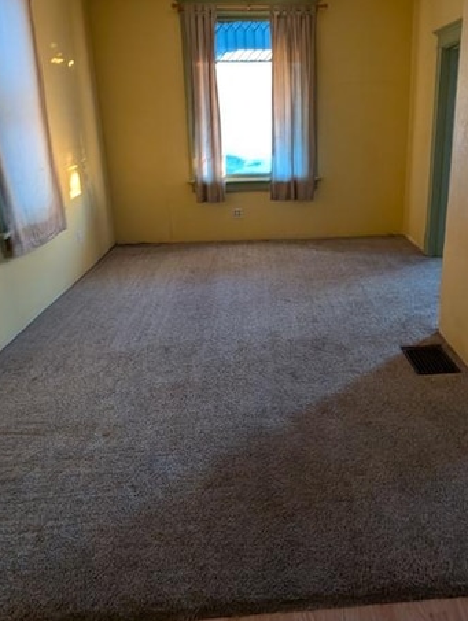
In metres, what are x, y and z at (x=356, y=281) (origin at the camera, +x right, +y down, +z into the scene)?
(0.99, -0.25, 3.68)

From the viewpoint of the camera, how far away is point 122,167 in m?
4.78

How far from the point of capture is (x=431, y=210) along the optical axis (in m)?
4.04

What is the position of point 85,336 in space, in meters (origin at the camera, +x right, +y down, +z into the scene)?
(-0.89, 0.13, 3.14)

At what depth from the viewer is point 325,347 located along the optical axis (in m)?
2.77

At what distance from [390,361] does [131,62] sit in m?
3.67

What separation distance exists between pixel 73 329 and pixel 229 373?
1.21 meters

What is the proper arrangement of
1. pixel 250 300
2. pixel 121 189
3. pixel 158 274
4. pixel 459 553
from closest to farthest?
pixel 459 553, pixel 250 300, pixel 158 274, pixel 121 189

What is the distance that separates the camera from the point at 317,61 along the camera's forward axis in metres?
4.22

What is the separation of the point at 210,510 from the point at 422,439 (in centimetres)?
91

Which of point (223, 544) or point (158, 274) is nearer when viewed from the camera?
point (223, 544)

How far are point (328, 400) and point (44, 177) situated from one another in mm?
2412

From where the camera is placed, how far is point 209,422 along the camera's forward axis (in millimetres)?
2236

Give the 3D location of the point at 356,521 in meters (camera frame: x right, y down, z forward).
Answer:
(0.43, 0.70, 1.66)

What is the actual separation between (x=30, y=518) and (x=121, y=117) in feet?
12.5

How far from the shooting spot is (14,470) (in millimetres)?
2068

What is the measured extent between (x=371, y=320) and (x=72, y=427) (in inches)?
72.3

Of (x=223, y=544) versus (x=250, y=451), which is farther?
(x=250, y=451)

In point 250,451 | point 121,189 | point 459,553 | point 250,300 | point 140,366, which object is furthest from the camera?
point 121,189

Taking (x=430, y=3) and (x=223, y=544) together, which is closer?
(x=223, y=544)

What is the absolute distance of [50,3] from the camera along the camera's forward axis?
352 cm

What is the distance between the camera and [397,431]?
81.3 inches

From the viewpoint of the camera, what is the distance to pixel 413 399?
7.37 ft
